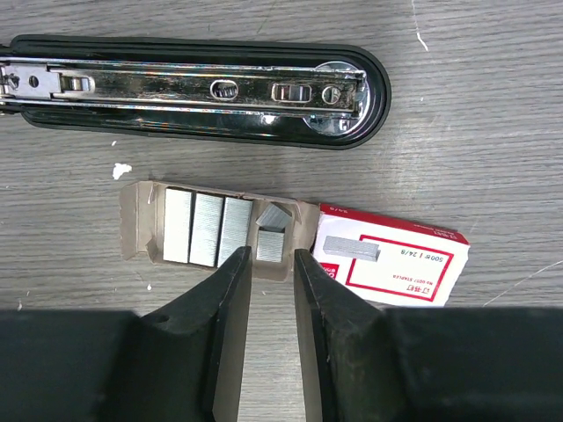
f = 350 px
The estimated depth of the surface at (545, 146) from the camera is 148 mm.
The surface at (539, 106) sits 143 mm from the camera.
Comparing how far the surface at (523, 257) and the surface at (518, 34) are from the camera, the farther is the surface at (523, 257).
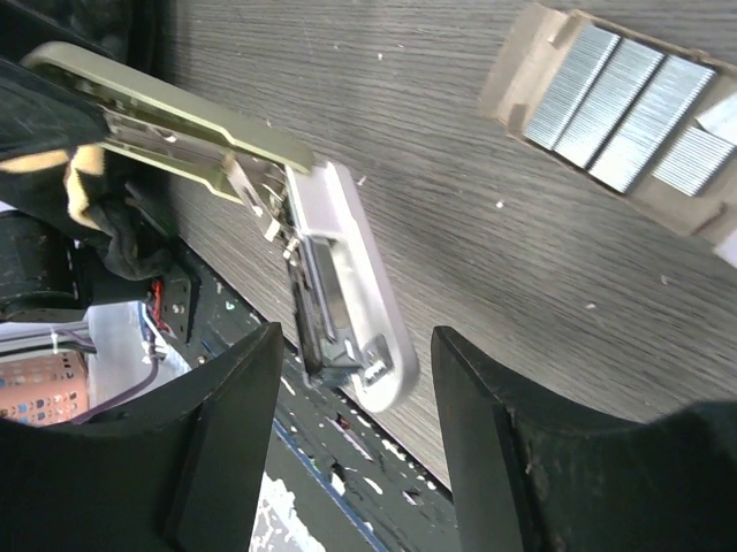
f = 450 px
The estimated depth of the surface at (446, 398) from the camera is 119 mm.
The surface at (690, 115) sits 120 mm from the camera.
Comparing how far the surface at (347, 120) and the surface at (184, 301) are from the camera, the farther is the surface at (184, 301).
